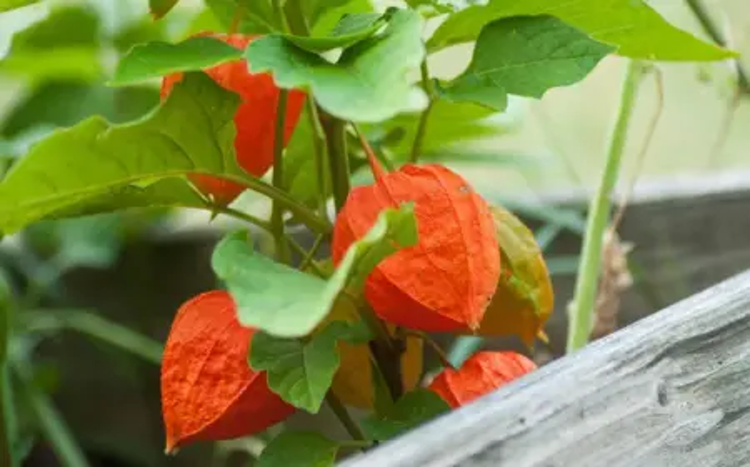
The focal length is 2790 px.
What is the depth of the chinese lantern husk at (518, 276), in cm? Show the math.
Edge pixels: (502, 207), (490, 336)
True size: about 4.3 cm
Apparent size = sqrt((502 - 490)^2 + (336 - 207)^2) = 130 px
Depth = focal length * true size / apparent size = 2790 * 4.3 / 130 = 92.3 cm
